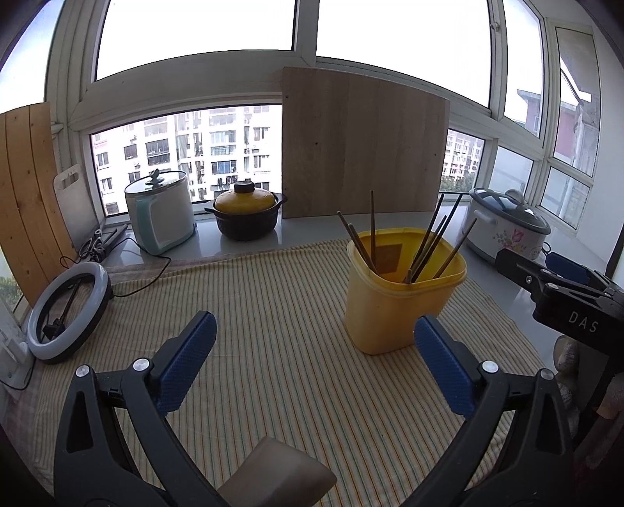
Let me know the depth of pixel (313, 413). Roughly is fine. Spell it out.
twenty-three centimetres
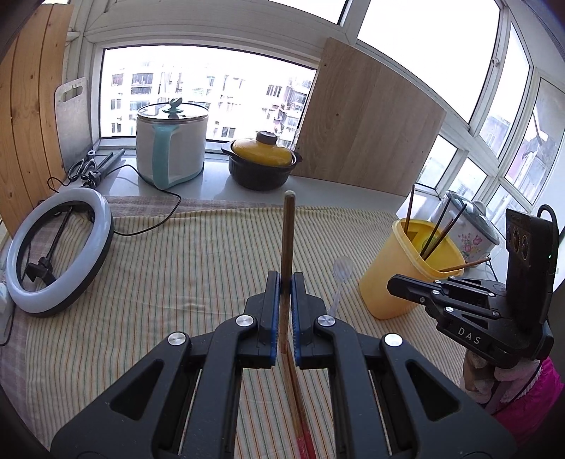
Let me know the depth of pixel (227, 347). Roughly is fine. Spell it out.
six centimetres
